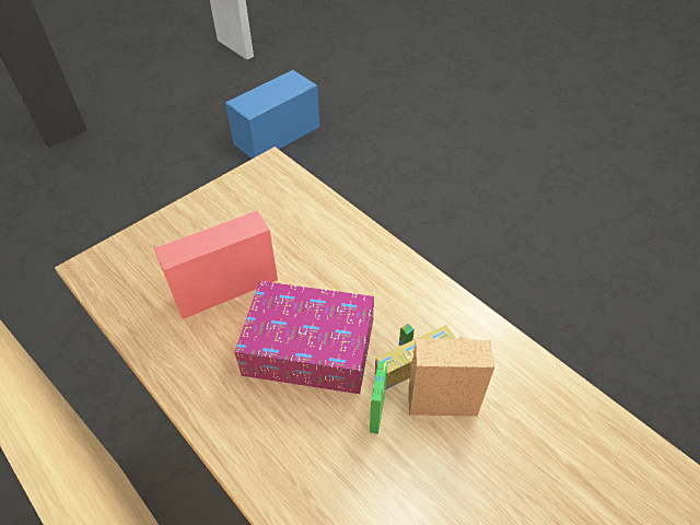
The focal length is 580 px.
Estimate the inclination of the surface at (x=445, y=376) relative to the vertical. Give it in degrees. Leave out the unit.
0

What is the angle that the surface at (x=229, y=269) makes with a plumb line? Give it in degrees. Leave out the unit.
0

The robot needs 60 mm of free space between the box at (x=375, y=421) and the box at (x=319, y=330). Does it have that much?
nope

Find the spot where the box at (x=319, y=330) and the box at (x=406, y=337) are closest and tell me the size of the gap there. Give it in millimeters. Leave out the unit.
54

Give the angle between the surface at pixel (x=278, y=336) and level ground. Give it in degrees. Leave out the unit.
0

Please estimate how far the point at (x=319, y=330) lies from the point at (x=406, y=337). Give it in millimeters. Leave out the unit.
155

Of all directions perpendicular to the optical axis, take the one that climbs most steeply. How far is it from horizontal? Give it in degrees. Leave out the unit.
40

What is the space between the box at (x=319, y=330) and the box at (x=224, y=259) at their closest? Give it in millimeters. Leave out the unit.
47

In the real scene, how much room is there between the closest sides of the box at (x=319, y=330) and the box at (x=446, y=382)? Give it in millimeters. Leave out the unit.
81

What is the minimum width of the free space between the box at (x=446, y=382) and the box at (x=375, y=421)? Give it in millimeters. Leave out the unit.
40

